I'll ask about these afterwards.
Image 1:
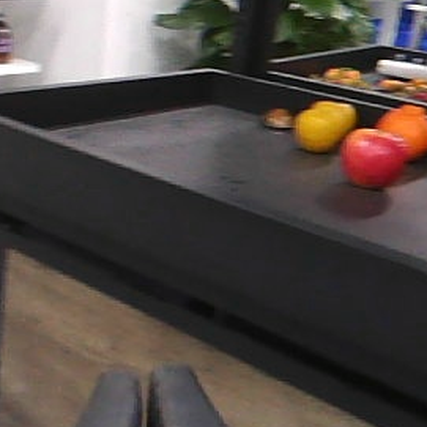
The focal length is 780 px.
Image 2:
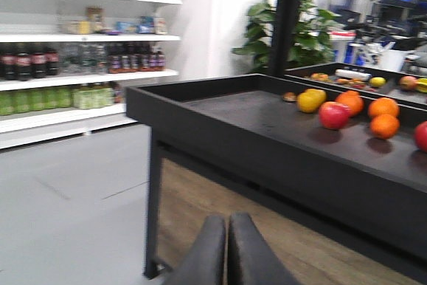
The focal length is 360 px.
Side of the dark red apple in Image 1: right.
